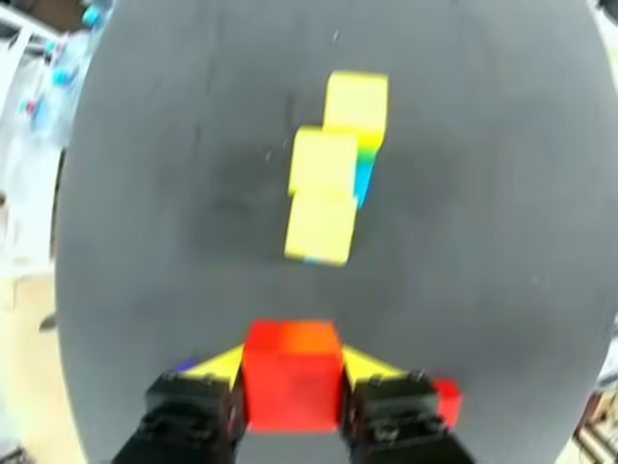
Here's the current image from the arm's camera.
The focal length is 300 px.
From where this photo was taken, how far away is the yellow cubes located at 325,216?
5.7 inches
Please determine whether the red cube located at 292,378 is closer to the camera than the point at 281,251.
yes
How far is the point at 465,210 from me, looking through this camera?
8.5 inches
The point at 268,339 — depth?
3.8 inches
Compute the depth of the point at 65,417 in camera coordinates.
45.6 inches
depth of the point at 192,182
9.9 inches
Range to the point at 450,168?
8.5 inches
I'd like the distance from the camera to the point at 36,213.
39.8 inches
